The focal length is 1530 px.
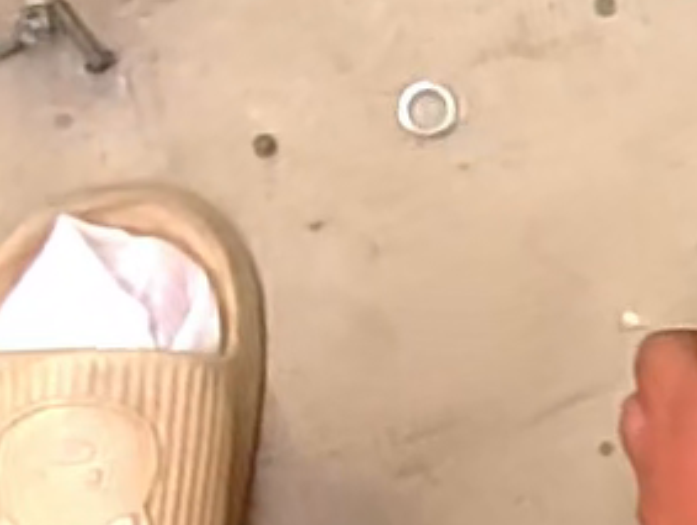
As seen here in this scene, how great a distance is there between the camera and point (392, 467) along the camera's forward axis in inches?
23.56

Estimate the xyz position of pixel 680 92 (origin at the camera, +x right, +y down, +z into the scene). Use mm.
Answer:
(125, -64, 591)

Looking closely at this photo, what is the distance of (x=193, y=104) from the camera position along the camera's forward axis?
1.936 ft

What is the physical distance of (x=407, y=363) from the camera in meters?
0.60

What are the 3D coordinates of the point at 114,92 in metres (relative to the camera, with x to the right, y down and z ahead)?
(-0.091, -0.066, 0.589)

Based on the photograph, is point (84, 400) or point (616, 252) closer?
point (84, 400)

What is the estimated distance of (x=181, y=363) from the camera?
549 millimetres

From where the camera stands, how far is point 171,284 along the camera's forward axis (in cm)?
55.5

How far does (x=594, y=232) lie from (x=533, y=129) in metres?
0.05

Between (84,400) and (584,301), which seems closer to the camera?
(84,400)

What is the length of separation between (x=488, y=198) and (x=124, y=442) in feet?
0.56

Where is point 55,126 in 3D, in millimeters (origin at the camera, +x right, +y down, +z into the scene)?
(-115, -53, 590)

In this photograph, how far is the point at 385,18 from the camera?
1.924 feet

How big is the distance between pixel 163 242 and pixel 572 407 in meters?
0.17

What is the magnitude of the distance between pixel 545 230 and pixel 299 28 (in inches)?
4.81

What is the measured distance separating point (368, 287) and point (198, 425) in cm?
9.2

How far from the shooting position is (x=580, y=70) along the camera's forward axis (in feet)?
1.93

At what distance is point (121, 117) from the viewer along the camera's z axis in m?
0.59

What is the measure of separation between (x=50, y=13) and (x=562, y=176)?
206 millimetres

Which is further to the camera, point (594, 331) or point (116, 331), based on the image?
point (594, 331)

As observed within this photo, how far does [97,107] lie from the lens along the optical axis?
0.59m
